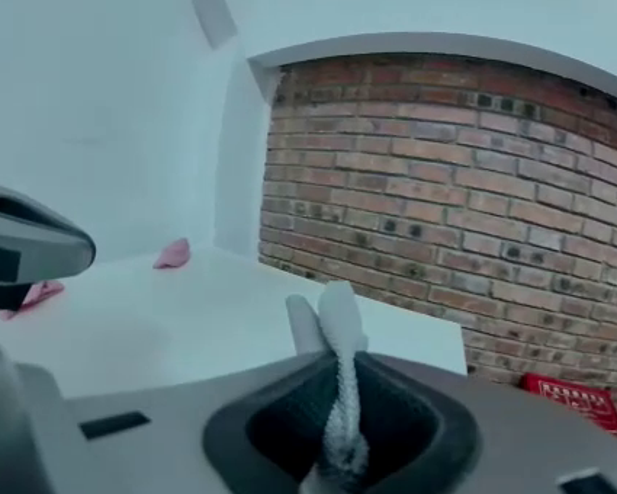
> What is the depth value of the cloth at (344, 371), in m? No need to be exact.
0.10 m
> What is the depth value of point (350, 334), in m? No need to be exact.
0.11 m
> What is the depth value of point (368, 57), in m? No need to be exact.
0.56 m
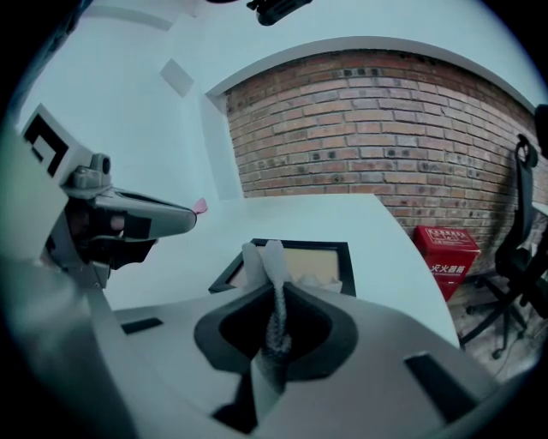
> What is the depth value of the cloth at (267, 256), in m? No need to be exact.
0.12 m
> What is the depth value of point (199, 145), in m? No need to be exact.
0.60 m
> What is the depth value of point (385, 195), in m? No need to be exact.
0.54 m
